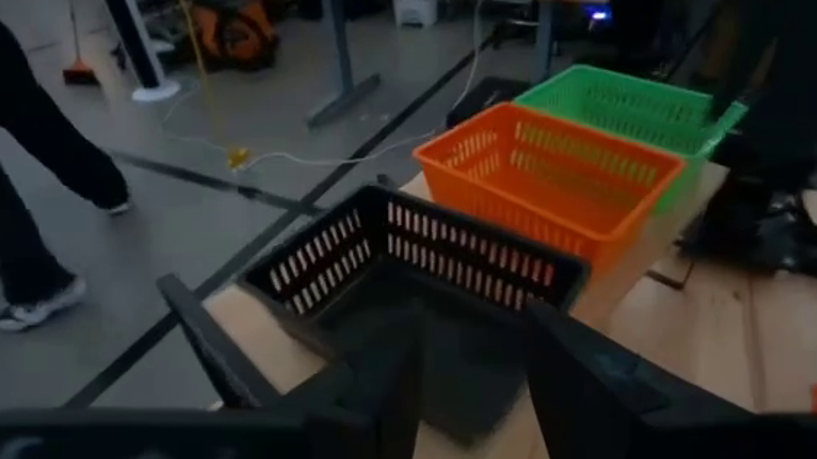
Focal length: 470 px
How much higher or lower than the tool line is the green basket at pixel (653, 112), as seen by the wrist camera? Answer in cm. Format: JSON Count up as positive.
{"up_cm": 2.4}
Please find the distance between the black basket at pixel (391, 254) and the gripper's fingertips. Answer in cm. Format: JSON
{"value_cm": 22.2}
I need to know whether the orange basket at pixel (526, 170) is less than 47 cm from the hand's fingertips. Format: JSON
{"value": true}
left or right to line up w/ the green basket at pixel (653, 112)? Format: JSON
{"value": "right"}
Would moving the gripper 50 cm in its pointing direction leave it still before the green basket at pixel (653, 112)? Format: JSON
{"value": false}
